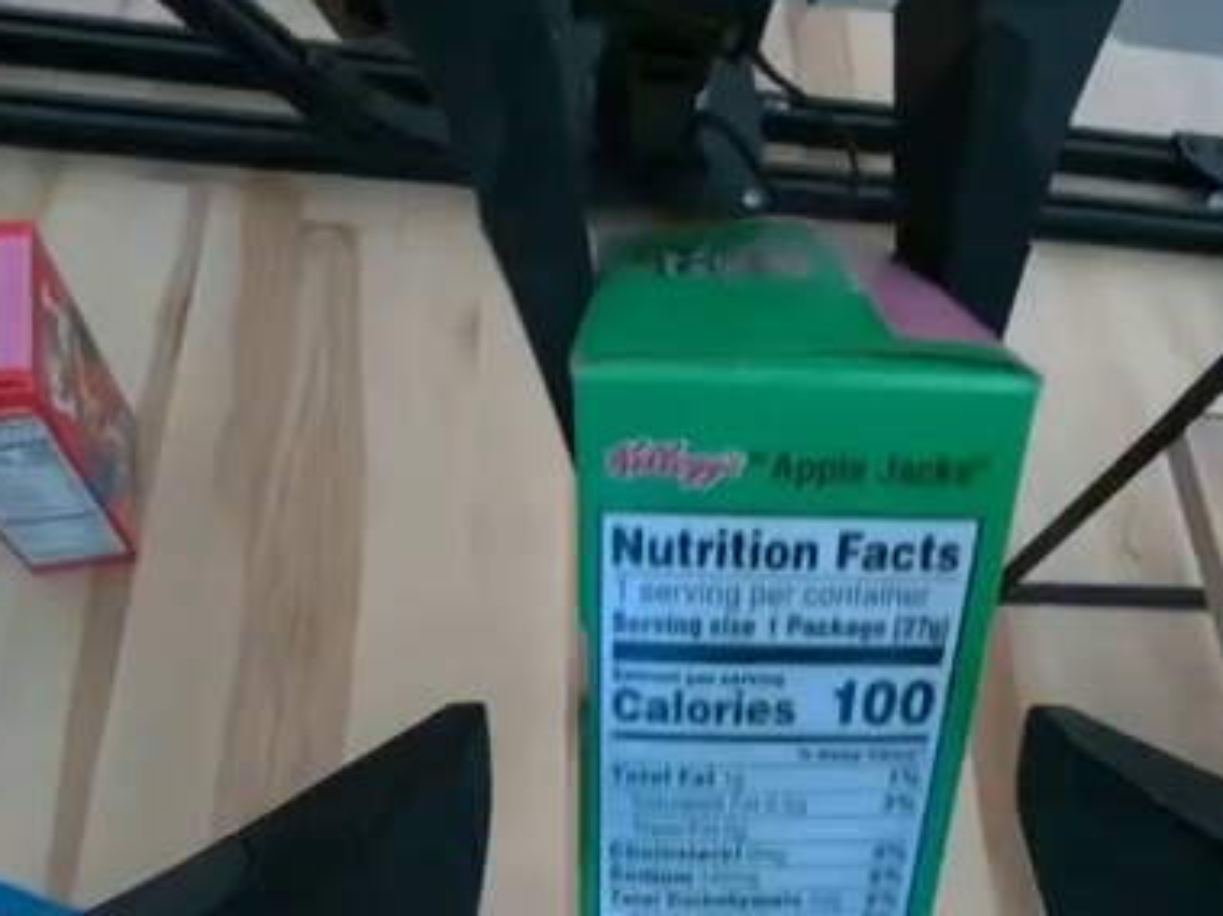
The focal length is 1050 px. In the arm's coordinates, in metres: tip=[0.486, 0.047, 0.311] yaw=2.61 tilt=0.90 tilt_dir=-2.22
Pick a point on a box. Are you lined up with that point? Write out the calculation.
Box: at (795, 762)
Going straight down, the gripper lands at: (764, 755)
Error right in the image ≈ 0.004 m
Error up in the image ≈ 0.000 m
Image right, in the arm's axes = (cos(yaw), sin(yaw)) = (cos(2.61), sin(2.61)) = (-0.862, 0.507)
Image up, in the arm's axes = (-sin(yaw), cos(yaw)) = (-0.507, -0.862)
Move = error right × image right + error up × image up = 0.004 × (-0.862, 0.507) + 0.000 × (-0.507, -0.862) = (-0.003, 0.002) m
New position = tip + move = (0.486, 0.047) + (-0.003, 0.002) = (0.483, 0.049) m
Distance to move = √((-0.003)² + 0.002²) = 0.004 m
Lined up (within 0.02 m)? 0.004 < 0.02, so yes
